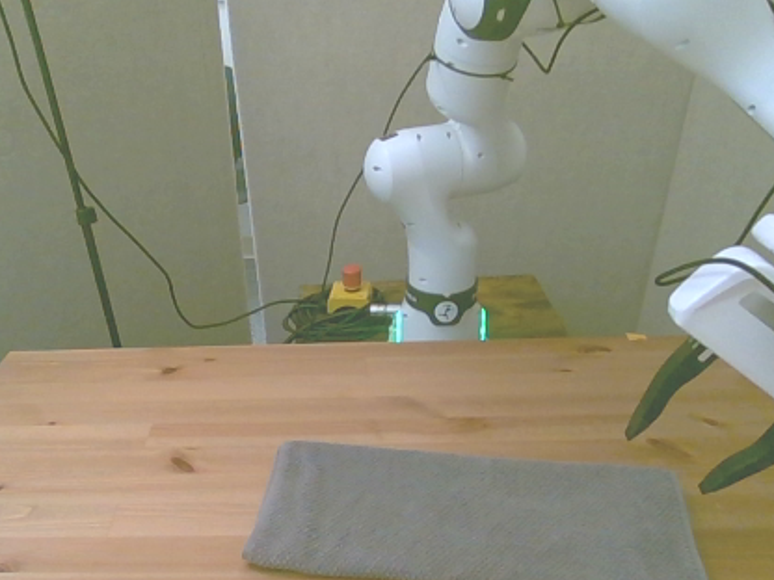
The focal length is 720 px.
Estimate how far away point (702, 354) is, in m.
0.569
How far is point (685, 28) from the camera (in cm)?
63.4
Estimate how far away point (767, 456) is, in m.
0.599
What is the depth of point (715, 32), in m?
0.637
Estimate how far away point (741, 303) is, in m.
0.541
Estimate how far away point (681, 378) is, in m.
0.581
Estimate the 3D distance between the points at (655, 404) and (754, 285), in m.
0.117
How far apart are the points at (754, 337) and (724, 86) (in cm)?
27.9
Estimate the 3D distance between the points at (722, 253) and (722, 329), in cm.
5.9
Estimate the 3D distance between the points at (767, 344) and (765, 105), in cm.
25.7
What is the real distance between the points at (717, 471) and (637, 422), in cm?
8.9
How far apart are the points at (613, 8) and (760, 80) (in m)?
0.149
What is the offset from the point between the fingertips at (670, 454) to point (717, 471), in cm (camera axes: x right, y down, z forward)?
4.0, 1.5, 0.0
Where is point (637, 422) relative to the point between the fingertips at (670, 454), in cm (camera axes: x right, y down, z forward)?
-3.6, -2.8, -1.6
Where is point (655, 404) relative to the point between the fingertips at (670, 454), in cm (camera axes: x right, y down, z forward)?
-2.6, -4.4, -3.0
